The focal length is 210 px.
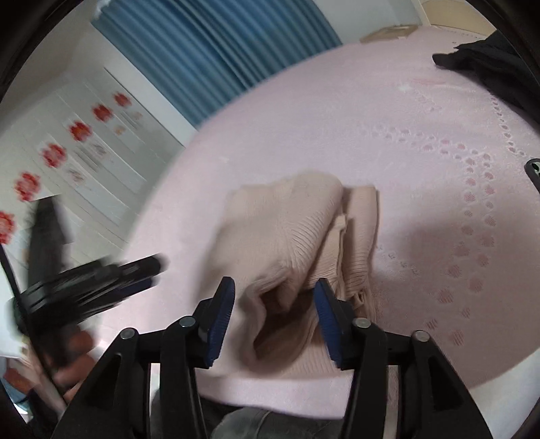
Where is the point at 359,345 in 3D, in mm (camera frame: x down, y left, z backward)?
(43, -32, -64)

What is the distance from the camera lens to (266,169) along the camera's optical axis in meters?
0.412

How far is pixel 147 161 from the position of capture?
1.906 metres

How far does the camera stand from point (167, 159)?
2179 mm

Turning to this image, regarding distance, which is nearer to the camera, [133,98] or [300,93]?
[300,93]

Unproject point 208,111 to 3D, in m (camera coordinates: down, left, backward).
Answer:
(-1.340, 0.745, -2.015)

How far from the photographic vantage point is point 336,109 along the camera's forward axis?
1.351 feet

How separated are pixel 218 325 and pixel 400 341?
0.245 feet

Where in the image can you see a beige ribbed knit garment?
(296, 236)

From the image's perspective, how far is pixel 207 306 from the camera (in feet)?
0.285

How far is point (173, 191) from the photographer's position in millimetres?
739

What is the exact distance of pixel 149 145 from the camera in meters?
1.964

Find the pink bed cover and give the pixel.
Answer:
(421,135)

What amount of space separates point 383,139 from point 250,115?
25.79 inches

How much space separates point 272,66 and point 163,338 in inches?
88.43

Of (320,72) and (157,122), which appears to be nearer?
(320,72)

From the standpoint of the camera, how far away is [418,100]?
0.905 feet

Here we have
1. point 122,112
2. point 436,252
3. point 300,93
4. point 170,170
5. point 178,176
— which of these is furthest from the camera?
point 122,112

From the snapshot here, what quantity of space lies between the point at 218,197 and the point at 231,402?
1.310 ft
